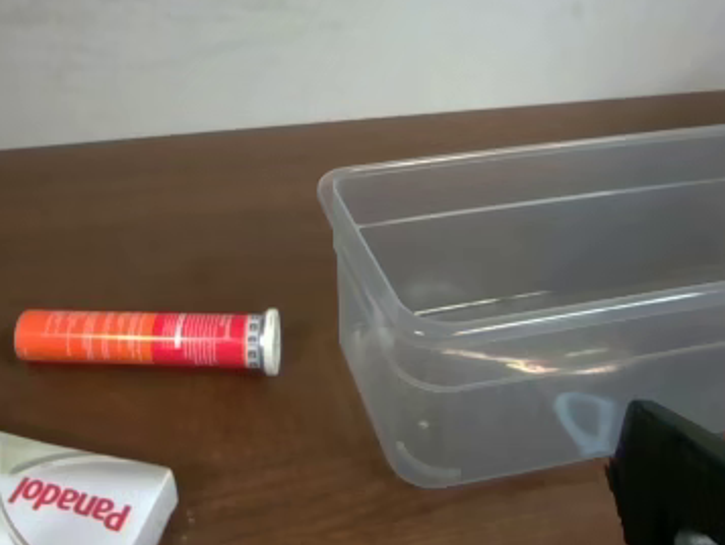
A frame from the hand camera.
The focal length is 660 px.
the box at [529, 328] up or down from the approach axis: down
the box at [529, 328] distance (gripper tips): 17.2 centimeters
